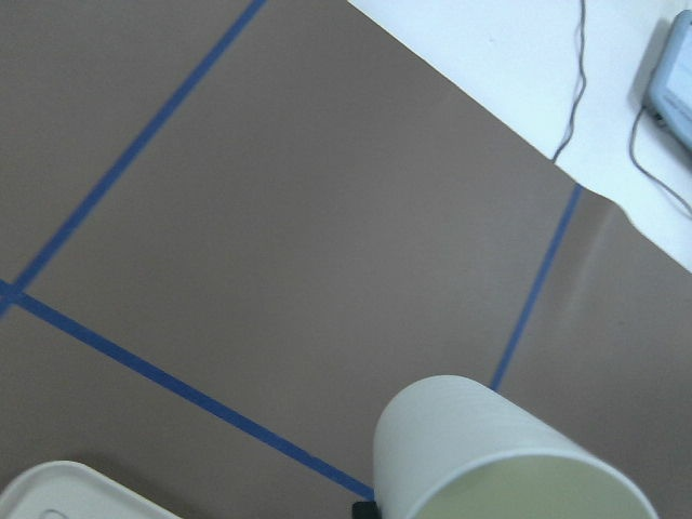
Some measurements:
> Which is closer to where the photo was taken from, the spot at pixel (13, 163) or the spot at pixel (223, 105)?
It's the spot at pixel (13, 163).
> Which is closer to where the photo was taken from, the spot at pixel (520, 448) or the spot at pixel (327, 489)?
It's the spot at pixel (520, 448).
> Which is closer to where the photo was taken from, the spot at pixel (402, 278) or the spot at pixel (188, 415)?
It's the spot at pixel (188, 415).
> Less than 40 inches from the camera: is that where the spot at pixel (378, 267) is? Return a boolean.
True
> Quick check: how far is the spot at pixel (520, 448) from the spot at pixel (13, 163)? No need to be exact.
Somewhere around 16 inches.
> dist the spot at pixel (188, 415) to the spot at pixel (327, 489)? No need to be exact.
Roughly 5 inches.
